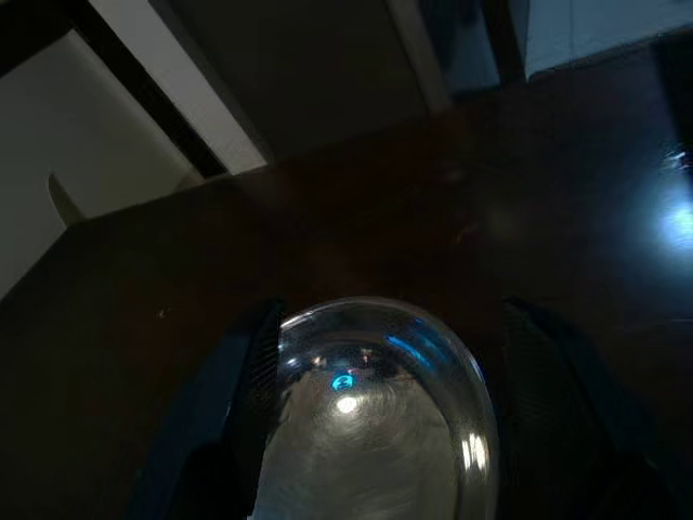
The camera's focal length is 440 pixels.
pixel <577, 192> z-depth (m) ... 0.274
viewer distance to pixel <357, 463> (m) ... 0.210
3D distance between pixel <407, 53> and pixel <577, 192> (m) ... 0.670
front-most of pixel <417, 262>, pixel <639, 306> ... pixel <639, 306>
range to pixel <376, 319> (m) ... 0.240
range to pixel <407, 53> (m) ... 0.845
